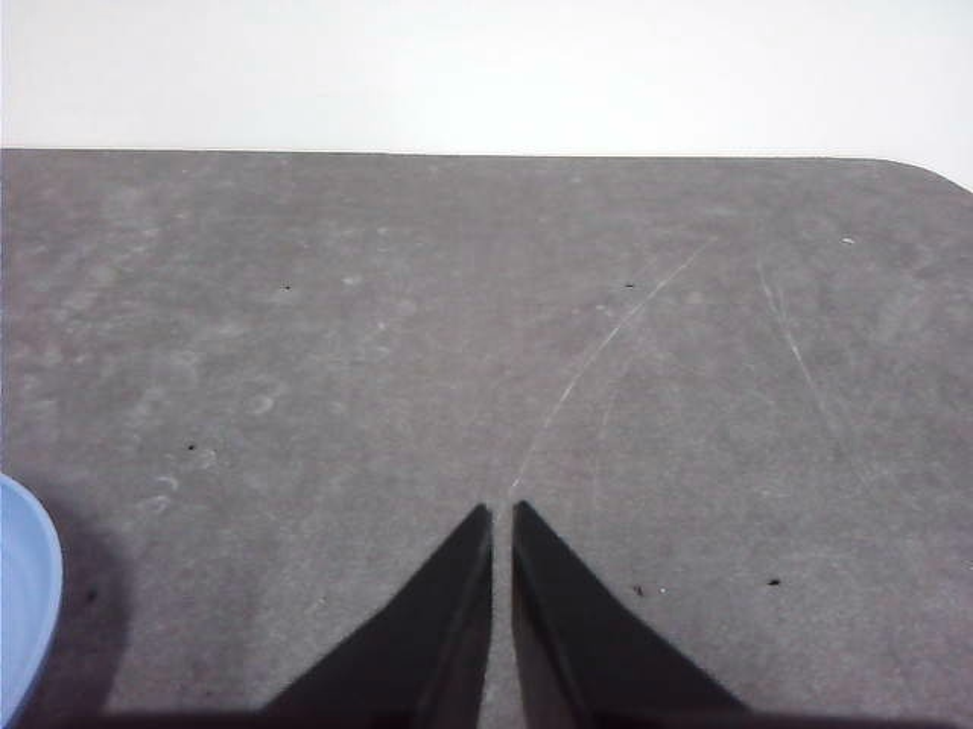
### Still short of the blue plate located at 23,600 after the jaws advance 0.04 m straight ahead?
yes

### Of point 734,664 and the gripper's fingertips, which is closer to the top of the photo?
the gripper's fingertips

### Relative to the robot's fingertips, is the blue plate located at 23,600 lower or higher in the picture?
lower

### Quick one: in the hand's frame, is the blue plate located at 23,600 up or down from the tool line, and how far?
0.087 m down

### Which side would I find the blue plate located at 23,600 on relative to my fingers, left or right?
left

